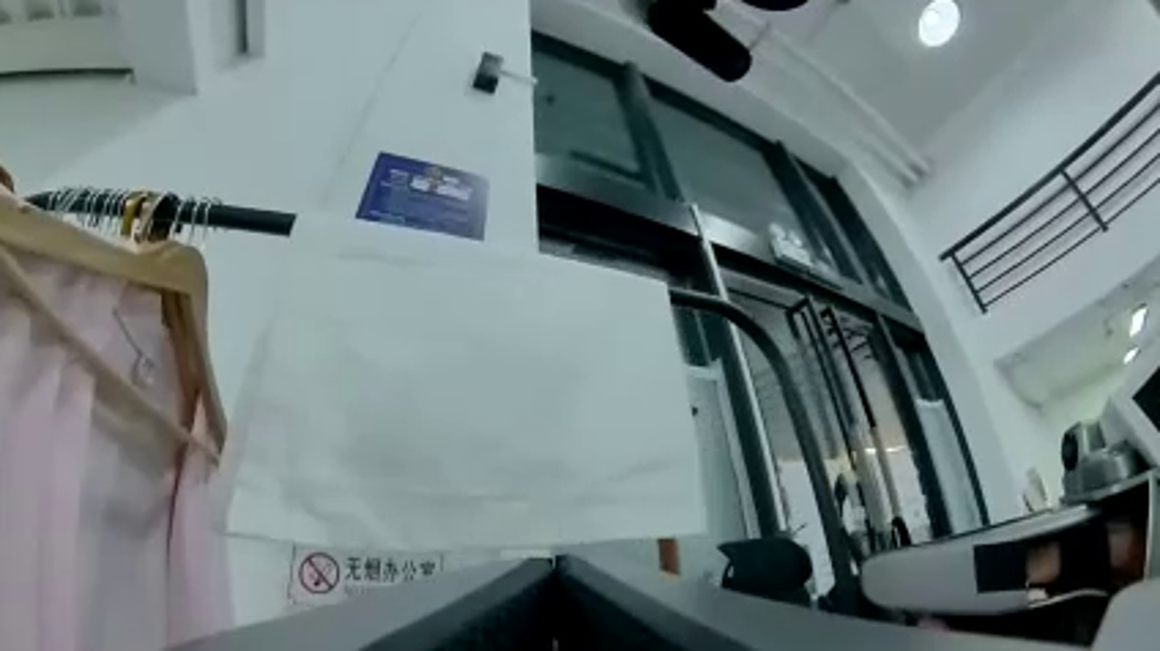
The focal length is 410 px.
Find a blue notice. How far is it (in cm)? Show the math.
Position in the image: (425, 195)
Edge pixels: (369, 185), (485, 206)
Size in the image = sqrt((485 - 369)**2 + (206 - 185)**2) = 118 px
True size ~ 29.1 cm
Depth = focal length * true size / size in the image = 410 * 29.1 / 118 = 101.1 cm
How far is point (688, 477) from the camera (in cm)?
39.2
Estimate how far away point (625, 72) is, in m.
2.83
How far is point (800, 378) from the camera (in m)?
1.90
